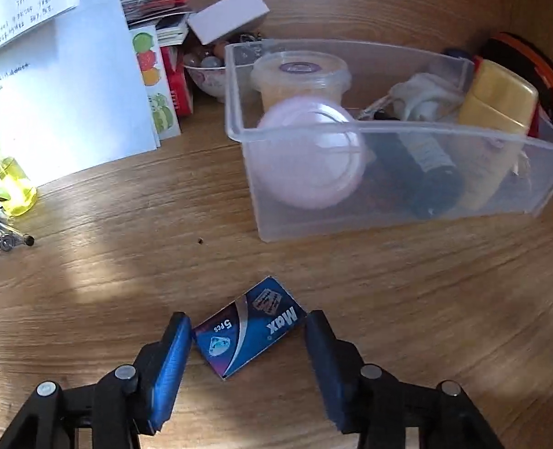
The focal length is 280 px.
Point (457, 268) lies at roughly 14.4 cm from the camera.
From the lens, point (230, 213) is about 17.4 cm away.
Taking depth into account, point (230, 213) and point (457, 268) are 14.6 cm apart.
